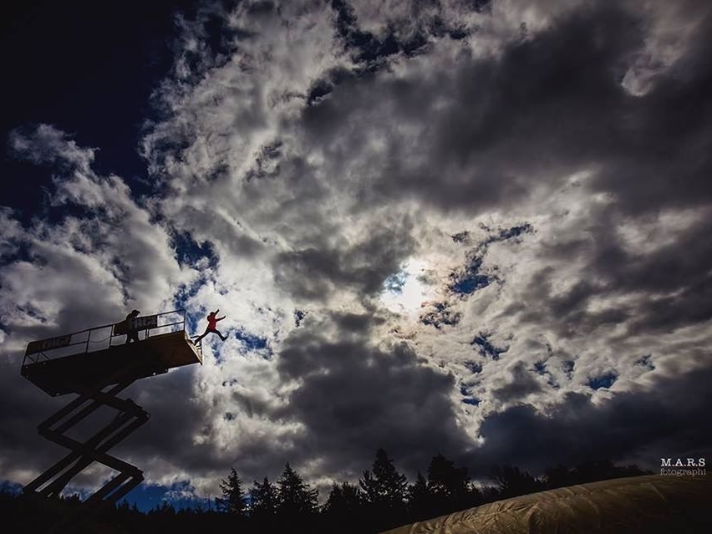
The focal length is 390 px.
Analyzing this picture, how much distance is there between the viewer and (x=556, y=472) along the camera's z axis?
64084mm

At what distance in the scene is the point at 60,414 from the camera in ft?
40.3

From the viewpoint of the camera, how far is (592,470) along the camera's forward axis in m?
56.0

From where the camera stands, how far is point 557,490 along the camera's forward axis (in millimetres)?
6235

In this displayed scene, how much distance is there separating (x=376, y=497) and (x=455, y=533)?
196 feet

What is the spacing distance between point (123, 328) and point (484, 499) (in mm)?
56805

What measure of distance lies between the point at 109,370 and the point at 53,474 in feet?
11.2

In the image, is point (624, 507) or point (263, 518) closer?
point (624, 507)

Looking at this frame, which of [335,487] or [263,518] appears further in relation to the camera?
[335,487]

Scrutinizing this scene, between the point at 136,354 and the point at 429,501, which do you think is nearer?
the point at 136,354

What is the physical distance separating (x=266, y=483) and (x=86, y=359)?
170ft

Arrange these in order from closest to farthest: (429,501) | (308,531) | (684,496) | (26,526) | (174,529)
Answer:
(684,496)
(26,526)
(174,529)
(308,531)
(429,501)

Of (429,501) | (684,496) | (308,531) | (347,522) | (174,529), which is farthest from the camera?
(429,501)

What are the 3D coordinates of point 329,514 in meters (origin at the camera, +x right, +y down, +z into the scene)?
(-3.07, 28.37, 44.03)

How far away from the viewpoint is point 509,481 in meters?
62.6

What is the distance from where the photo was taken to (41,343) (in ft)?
44.6

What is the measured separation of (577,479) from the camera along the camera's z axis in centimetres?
5667

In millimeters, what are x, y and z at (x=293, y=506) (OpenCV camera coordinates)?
(-7709, 29538, 47222)

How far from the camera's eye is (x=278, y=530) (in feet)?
95.9

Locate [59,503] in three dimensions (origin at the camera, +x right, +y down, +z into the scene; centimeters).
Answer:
(-864, 690, 1111)

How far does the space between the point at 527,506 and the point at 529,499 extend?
0.94ft

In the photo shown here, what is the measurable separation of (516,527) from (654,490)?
2.00 metres

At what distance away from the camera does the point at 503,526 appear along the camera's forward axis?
5.84m
